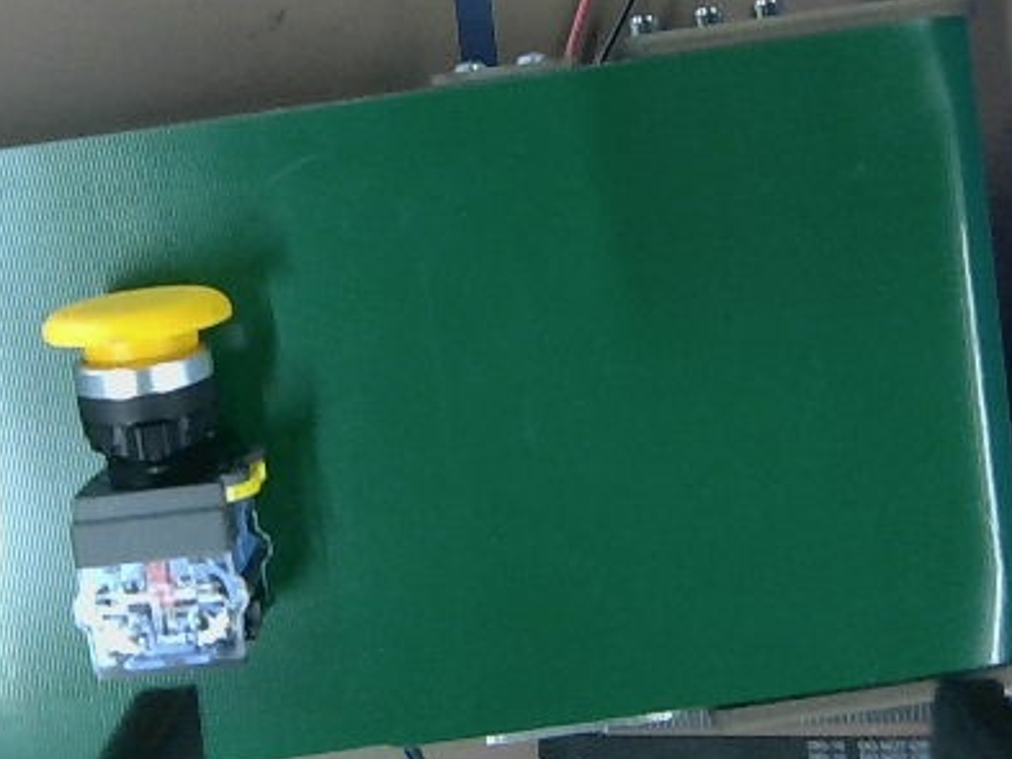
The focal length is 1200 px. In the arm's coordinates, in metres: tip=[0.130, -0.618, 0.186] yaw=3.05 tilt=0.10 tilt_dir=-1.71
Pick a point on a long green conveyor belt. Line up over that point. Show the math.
Long green conveyor belt: pixel (611, 366)
Going straight down, the gripper lands at: (522, 523)
Error right in the picture ≈ 0.021 m
Error up in the picture ≈ 0.036 m
Picture right, in the arm's axes = (cos(yaw), sin(yaw)) = (cos(3.05), sin(3.05)) = (-0.996, 0.091)
Picture up, in the arm's axes = (-sin(yaw), cos(yaw)) = (-0.091, -0.996)
Move = error right × picture right + error up × picture up = 0.021 × (-0.996, 0.091) + 0.036 × (-0.091, -0.996) = (-0.024, -0.034) m
New position = tip + move = (0.130, -0.618) + (-0.024, -0.034) = (0.106, -0.652) m
Length of the move = √((-0.024)² + (-0.034)²) = 0.042 m
Lined up before the move (within 0.02 m)? 0.042 ≥ 0.02, so no
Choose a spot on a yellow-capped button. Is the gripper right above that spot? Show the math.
Yellow-capped button: pixel (142, 328)
Going straight down, the gripper lands at: (522, 523)
Error right in the picture ≈ -0.082 m
Error up in the picture ≈ 0.048 m
Picture right, in the arm's axes = (cos(yaw), sin(yaw)) = (cos(3.05), sin(3.05)) = (-0.996, 0.091)
Picture up, in the arm's axes = (-sin(yaw), cos(yaw)) = (-0.091, -0.996)
Move = error right × picture right + error up × picture up = -0.082 × (-0.996, 0.091) + 0.048 × (-0.091, -0.996) = (0.077, -0.055) m
New position = tip + move = (0.130, -0.618) + (0.077, -0.055) = (0.207, -0.673) m
Length of the move = √(0.077² + (-0.055)²) = 0.095 m
Lined up (within 0.02 m)? 0.095 ≥ 0.02, so no
